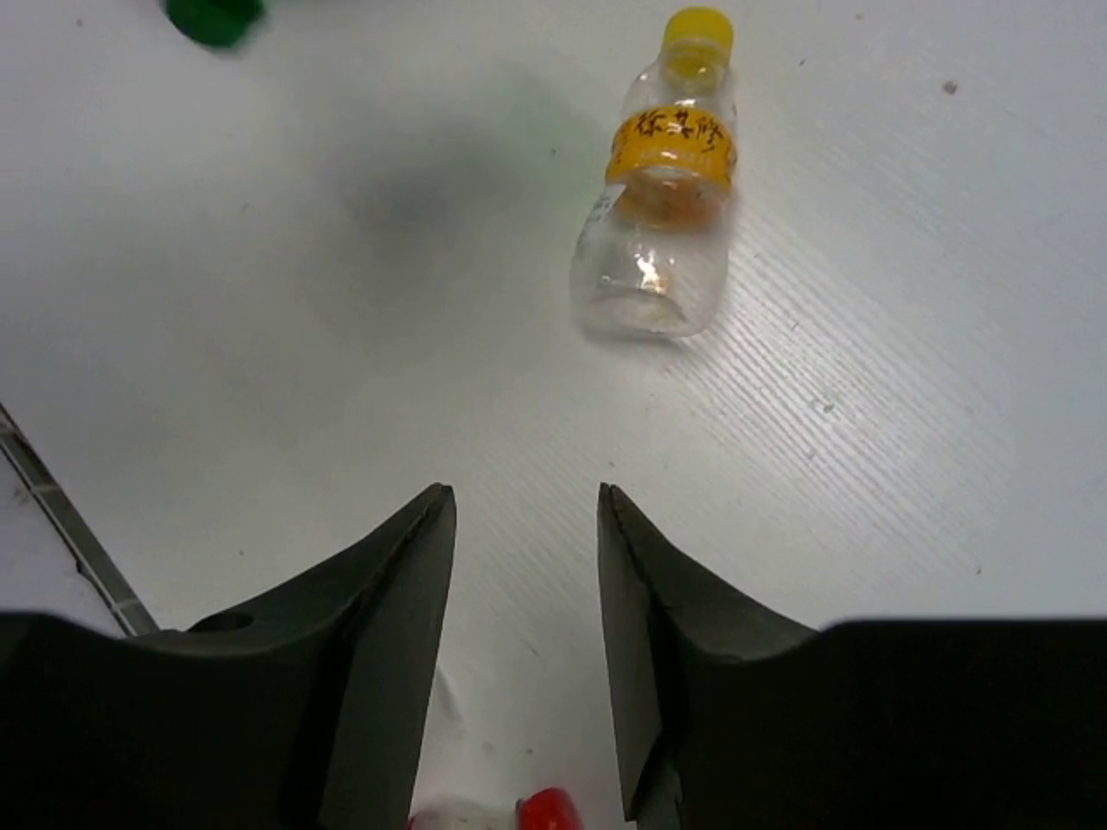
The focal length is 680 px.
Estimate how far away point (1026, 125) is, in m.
0.297
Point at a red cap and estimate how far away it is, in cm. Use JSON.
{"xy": [556, 804], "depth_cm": 29.4}
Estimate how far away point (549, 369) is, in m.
0.340
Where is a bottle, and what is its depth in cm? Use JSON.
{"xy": [651, 258], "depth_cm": 28.3}
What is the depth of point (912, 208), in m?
0.306
